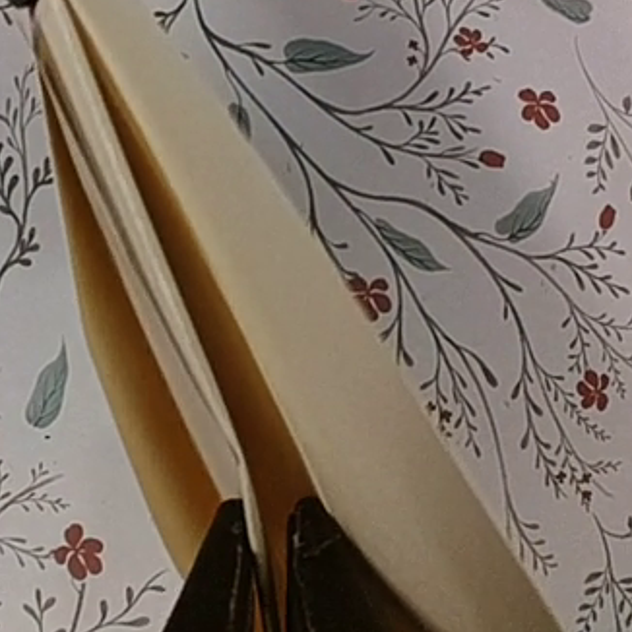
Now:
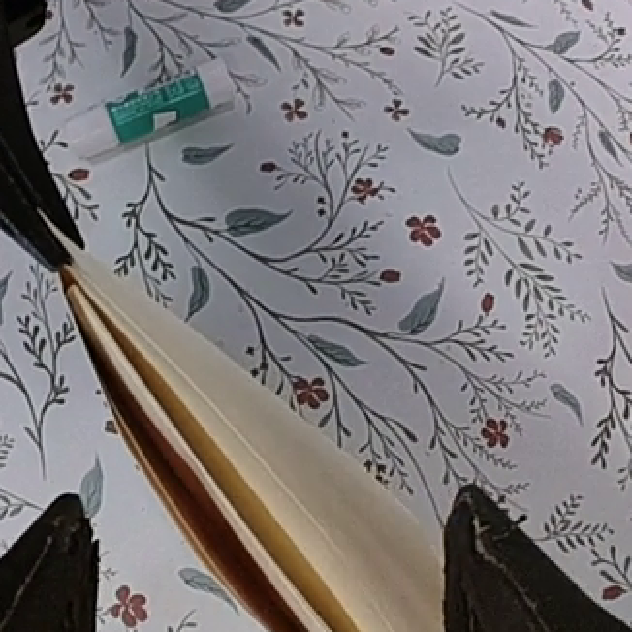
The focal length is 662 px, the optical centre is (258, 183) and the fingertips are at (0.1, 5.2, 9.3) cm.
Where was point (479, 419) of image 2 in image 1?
[577, 369]
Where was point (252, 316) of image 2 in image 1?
[304, 181]
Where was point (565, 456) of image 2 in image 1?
out of view
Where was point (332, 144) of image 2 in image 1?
out of view
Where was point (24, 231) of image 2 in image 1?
out of view
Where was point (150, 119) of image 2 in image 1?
out of view
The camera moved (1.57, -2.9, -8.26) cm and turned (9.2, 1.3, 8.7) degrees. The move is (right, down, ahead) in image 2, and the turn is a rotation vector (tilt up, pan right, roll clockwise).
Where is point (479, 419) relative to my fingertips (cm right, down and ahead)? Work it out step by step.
In image 1: (577, 369)
Lens distortion: too large to triangulate
Estimated depth ≈ 27.8 cm
Right of the camera ≈ 10.1 cm
Down from the camera ≈ 10.8 cm
Offset = (right, down, depth) − fingertips = (10.1, 10.8, 27.8) − (0.1, 5.2, 9.3) = (10.0, 5.6, 18.5) cm
Would closing now pinch that exact spot? no
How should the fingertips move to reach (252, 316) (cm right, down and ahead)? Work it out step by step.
In image 1: (304, 181)
Lens distortion: small
With the camera's turn undone = (304, 181) rotated by (-9.2, -1.3, -8.7) degrees = (297, 282)
Parallax in x = 297 − 252 = 45 px
Pixels from centre = 297 − 258 = 39 px
Depth = (focal length × move right − pixels from centre × move ahead) ÷ parallax = (662 × 1.57 − 39 × (-8.26)) ÷ 45 = (1039.34 − (-322.14)) ÷ 45 = 1361.48 ÷ 45 = 30.3 cm
Right of the camera = (x − centre x) × depth ÷ focal length = (252 − 258) × 30.3 ÷ 662 = -0.3 cm
Down from the camera = (y − centre y) × depth ÷ focal length = (316 − 183) × 30.3 ÷ 662 = 6.1 cm
Offset = (right, down, depth) − fingertips = (-0.3, 6.1, 30.3) − (0.1, 5.2, 9.3) = (-0.4, 0.9, 21.0) cm
Would closing now pinch that exact spot? no
